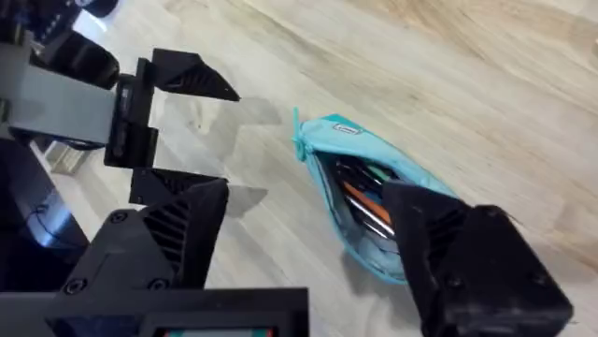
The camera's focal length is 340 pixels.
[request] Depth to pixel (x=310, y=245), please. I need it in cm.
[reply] Somewhere near 44.5 cm.
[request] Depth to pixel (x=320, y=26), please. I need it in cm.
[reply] Somewhere near 51.6 cm.
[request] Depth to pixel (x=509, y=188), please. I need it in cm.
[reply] Somewhere near 37.2 cm.
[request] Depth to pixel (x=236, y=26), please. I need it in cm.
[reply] Somewhere near 58.4 cm.
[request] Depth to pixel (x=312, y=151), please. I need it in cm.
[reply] Somewhere near 36.7 cm.
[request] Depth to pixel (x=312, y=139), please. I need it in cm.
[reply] Somewhere near 37.3 cm.
